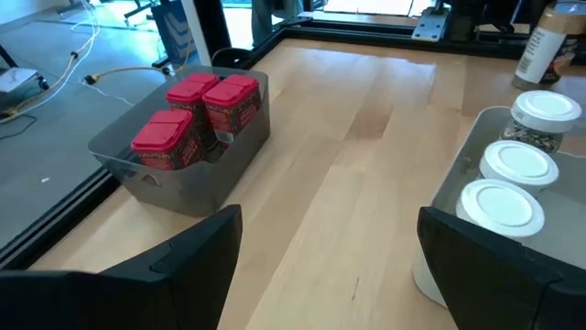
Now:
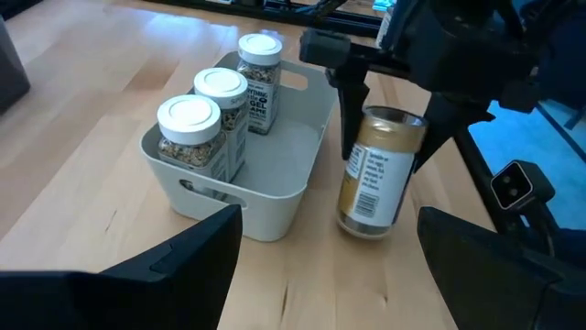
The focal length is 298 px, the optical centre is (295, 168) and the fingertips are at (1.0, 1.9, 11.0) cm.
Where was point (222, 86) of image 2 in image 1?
[527, 169]
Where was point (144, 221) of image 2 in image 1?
[388, 296]
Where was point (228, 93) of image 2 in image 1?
[538, 180]
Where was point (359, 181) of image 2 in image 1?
out of view
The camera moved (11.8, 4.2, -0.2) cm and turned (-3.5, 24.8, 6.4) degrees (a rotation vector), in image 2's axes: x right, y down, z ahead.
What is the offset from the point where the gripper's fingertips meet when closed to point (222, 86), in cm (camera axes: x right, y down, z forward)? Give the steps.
Same point in image 1: (527, 169)
Lens distortion: small
Corrected for the turn = (527, 169) rotated by (3.5, -24.8, -6.4) degrees = (363, 137)
Shift in x = 363 − 222 = 141 px
Pixels from centre = 363 − 295 = 68 px
Depth = (focal length × move right − pixels from centre × move ahead) ÷ shift = (298 × 11.8 − 68 × (-0.2)) ÷ 141 = (3516.4 − (-13.6)) ÷ 141 = 3530 ÷ 141 = 25.0 cm
Right of the camera = (x − centre x) × depth ÷ focal length = (222 − 295) × 25.0 ÷ 298 = -6.1 cm
Down from the camera = (y − centre y) × depth ÷ focal length = (86 − 168) × 25.0 ÷ 298 = -6.9 cm
Offset = (right, down, depth) − fingertips = (-6.1, -6.9, 25.0) − (1.0, 1.9, 11.0) = (-7.1, -8.8, 14.0) cm
Between the fingers? no
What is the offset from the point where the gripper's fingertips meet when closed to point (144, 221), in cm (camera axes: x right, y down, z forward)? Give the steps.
Same point in image 1: (388, 296)
Lens distortion: small
Corrected for the turn = (388, 296) rotated by (3.5, -24.8, -6.4) degrees = (267, 266)
Shift in x = 267 − 144 = 123 px
Pixels from centre = 267 − 295 = -28 px
Depth = (focal length × move right − pixels from centre × move ahead) ÷ shift = (298 × 11.8 − (-28) × (-0.2)) ÷ 123 = (3516.4 − 5.6) ÷ 123 = 3510.8 ÷ 123 = 28.5 cm
Right of the camera ≈ -14.6 cm
Down from the camera ≈ 5.1 cm
Offset = (right, down, depth) − fingertips = (-14.6, 5.1, 28.5) − (1.0, 1.9, 11.0) = (-15.6, 3.2, 17.5) cm
Between the fingers? no
